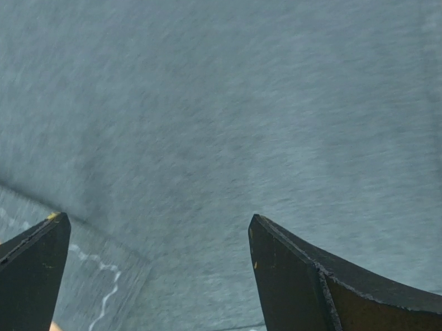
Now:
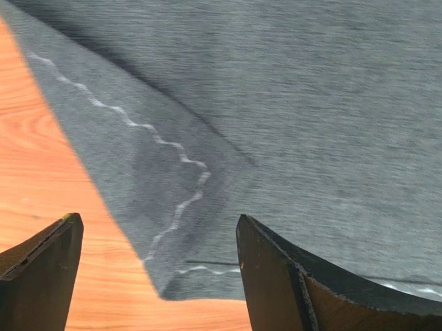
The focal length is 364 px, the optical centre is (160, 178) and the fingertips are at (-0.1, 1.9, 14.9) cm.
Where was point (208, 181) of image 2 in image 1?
[121, 277]
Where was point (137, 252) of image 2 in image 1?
out of view
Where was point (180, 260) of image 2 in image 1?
out of view
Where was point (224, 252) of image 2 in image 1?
out of view
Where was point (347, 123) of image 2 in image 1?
[198, 228]
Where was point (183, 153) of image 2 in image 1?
[101, 261]
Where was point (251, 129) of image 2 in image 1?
[143, 240]
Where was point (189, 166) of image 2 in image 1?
[106, 270]
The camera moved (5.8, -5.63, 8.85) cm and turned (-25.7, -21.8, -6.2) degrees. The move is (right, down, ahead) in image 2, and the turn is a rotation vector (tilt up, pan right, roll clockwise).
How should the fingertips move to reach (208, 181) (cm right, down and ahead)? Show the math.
Same point in image 1: (121, 277)
Lens distortion: small
Corrected for the turn = (121, 277) rotated by (25.7, 21.8, 6.2) degrees = (262, 112)
Shift in y = 112 - 181 = -69 px
Pixels from centre = 112 - 178 = -66 px
Depth = (focal length * move down - pixels from centre * move ahead) / shift = (364 * (-5.63) - (-66) * 8.85) / (-69) = (-2049.32 - (-584.1)) / (-69) = -1465.22 / (-69) = 21.2 cm
Right of the camera = (x - centre x) * depth / focal length = (208 - 160) * 21.2 / 364 = 2.8 cm
Down from the camera = (y - centre y) * depth / focal length = (181 - 178) * 21.2 / 364 = 0.2 cm
From the fingertips = (right, down, depth) - fingertips = (2.8, 0.2, 21.2) - (-0.1, 1.9, 14.9) = (2.9, -1.7, 6.3) cm
Between the fingers? no
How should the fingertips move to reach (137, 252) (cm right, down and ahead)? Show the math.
Same point in image 1: out of view, so can't triangulate
Depth by eye ~ 23.9 cm
Right of the camera = (x - centre x) * depth / focal length = (137 - 160) * 23.9 / 364 = -1.5 cm
Down from the camera = (y - centre y) * depth / focal length = (252 - 178) * 23.9 / 364 = 4.9 cm
From the fingertips = (right, down, depth) - fingertips = (-1.5, 4.9, 23.9) - (-0.1, 1.9, 14.9) = (-1.4, 3.0, 9.0) cm
Between the fingers? no
